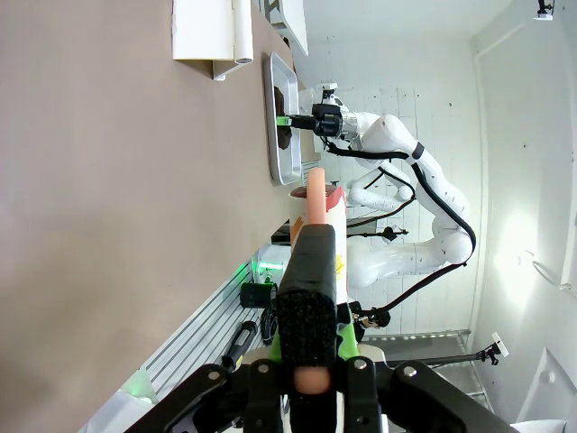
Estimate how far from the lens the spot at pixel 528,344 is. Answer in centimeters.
235.9 centimeters
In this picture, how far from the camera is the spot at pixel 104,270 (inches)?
10.3 inches
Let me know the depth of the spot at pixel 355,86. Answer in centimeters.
375.3 centimeters
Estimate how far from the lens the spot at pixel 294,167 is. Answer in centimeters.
107.8 centimeters
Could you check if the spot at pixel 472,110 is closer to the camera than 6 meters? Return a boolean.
true
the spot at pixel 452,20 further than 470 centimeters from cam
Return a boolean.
false
